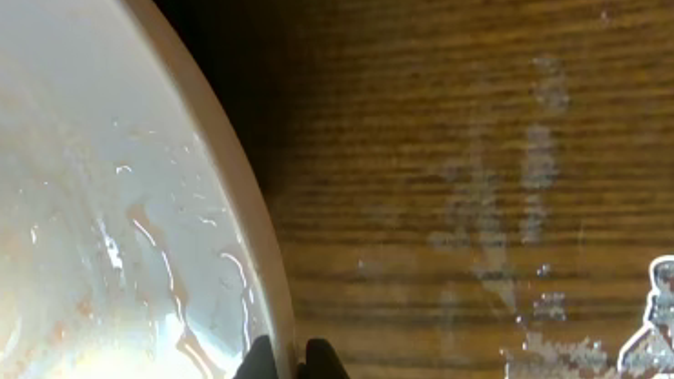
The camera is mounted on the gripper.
How far back from the lens is pixel 374,175?
(a) 0.119 m (b) 0.169 m
a
Between pixel 297,153 and pixel 66,141, how far is it?
(a) 0.045 m (b) 0.031 m
a
Can you tell if pixel 66,141 is more than 0.18 m away from the camera?
(a) Yes (b) No
b
Is it the case that pixel 443,338 lies farther from the camera than pixel 549,22?
(a) Yes (b) No
a
